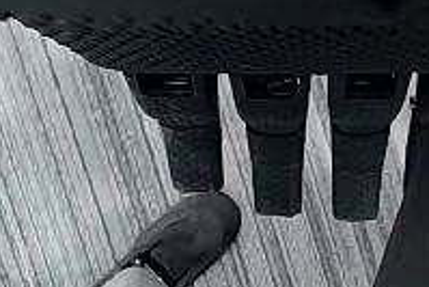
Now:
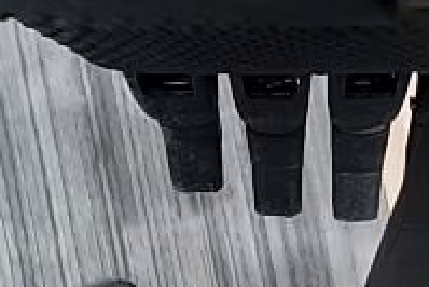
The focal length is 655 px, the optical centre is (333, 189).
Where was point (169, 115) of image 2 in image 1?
on the gripper
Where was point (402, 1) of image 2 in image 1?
on the gripper
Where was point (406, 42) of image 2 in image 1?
on the gripper
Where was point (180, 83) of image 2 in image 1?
on the gripper
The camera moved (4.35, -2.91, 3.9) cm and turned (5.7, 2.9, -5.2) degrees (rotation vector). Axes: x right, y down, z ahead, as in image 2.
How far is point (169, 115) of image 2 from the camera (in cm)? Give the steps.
In image 1: it moves with the camera, so can't triangulate
Depth ≈ 14.5 cm
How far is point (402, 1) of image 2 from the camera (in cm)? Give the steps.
In image 1: it moves with the camera, so can't triangulate
Depth ≈ 6.3 cm
